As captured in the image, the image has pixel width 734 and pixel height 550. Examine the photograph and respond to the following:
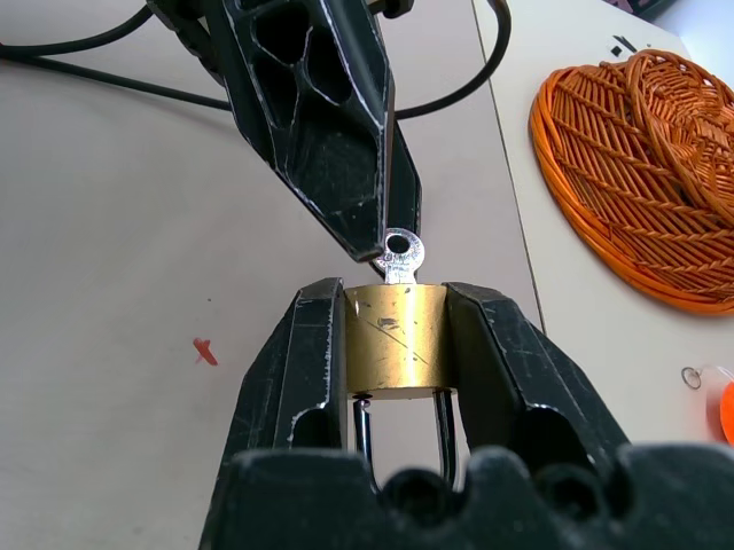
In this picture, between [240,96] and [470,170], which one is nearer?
[240,96]

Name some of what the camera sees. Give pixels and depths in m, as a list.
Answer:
- woven orange basket (642,172): 0.350 m

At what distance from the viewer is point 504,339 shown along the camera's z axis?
0.075 m

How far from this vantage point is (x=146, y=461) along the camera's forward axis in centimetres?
18.2

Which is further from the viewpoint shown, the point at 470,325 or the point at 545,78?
the point at 545,78

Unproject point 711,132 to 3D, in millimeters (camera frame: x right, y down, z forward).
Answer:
(300, -121, 386)

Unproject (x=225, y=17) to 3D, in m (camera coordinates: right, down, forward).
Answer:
(-0.026, -0.047, 0.083)

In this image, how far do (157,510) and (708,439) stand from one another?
0.363m

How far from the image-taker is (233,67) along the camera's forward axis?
0.084 m

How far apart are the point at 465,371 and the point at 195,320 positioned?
0.161 meters

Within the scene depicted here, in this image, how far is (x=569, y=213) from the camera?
14.32 inches

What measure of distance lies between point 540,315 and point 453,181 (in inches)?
4.55

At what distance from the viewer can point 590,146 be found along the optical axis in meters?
0.367

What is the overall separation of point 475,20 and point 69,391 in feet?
1.614

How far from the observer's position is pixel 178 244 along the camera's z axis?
0.229 metres

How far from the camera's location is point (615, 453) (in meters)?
0.061

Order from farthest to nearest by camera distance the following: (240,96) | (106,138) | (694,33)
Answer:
(694,33) > (106,138) > (240,96)

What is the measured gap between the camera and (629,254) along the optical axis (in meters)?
0.357
